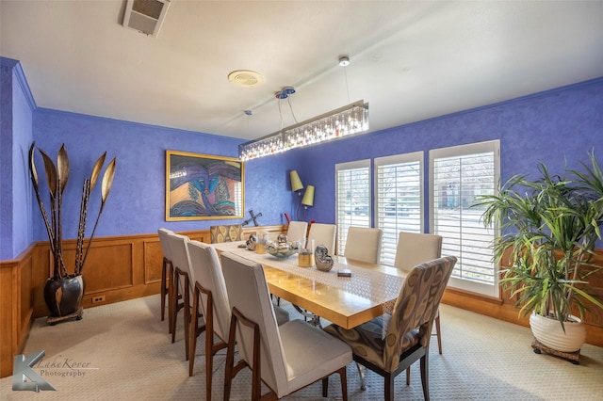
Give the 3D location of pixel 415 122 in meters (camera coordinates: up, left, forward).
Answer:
(1.05, -1.53, 3.77)

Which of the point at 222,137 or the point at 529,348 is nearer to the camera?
the point at 529,348

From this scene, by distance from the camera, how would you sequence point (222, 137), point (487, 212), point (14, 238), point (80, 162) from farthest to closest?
point (222, 137) > point (80, 162) > point (487, 212) > point (14, 238)

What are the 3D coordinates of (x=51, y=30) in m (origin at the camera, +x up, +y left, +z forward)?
(1.06, 1.56, 1.74)

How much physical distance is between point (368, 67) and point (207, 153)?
2.94 meters

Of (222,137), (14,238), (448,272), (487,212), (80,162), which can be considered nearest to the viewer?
(448,272)

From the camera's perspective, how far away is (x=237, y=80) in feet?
7.95

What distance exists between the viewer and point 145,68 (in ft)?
7.29

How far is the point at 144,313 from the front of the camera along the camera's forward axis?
324 cm

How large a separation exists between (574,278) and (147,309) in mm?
4300

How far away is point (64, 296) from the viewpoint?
2883 mm

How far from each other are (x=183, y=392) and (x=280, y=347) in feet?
3.61

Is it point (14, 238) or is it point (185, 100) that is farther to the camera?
point (185, 100)

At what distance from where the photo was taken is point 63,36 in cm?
180

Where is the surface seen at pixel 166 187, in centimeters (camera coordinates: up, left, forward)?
(18, 191, 395)

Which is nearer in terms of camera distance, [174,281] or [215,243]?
[174,281]

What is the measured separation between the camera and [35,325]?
2.91 m

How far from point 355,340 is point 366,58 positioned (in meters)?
1.95

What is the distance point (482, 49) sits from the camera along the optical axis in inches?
77.5

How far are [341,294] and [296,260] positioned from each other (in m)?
0.94

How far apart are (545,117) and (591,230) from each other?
1.17m

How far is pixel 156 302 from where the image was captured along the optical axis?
3.61 m

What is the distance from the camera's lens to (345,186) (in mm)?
4730
